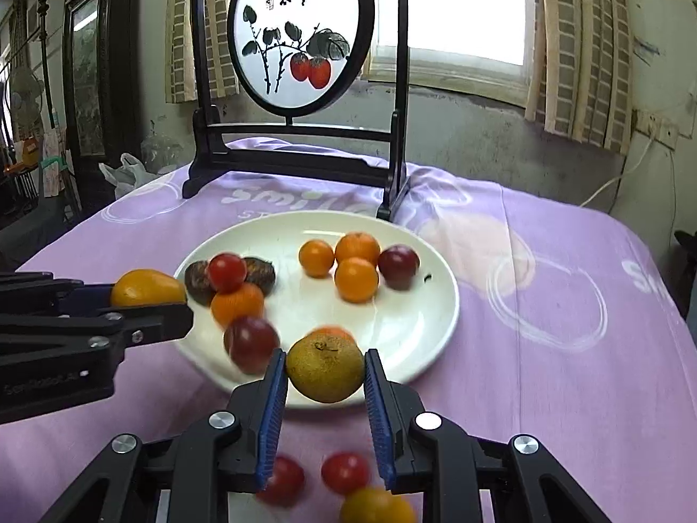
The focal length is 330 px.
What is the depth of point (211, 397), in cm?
22.0
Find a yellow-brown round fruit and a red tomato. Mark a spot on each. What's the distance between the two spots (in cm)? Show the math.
Yellow-brown round fruit: pixel (325, 368), depth ≈ 10.5 cm
Red tomato: pixel (346, 472), depth ≈ 16.0 cm
Gap in the image plane ≈ 7.9 cm
Depth gap = 16.0 − 10.5 = 5.5 cm
Total distance = √(gap in the image plane² + depth gap²) = √(7.9² + 5.5²) = 9.6 cm
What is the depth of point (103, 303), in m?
0.143
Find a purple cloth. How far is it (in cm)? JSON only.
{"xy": [571, 346], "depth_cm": 23.5}
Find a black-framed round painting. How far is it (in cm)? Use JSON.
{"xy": [302, 6], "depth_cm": 33.2}
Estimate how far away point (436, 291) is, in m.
0.288
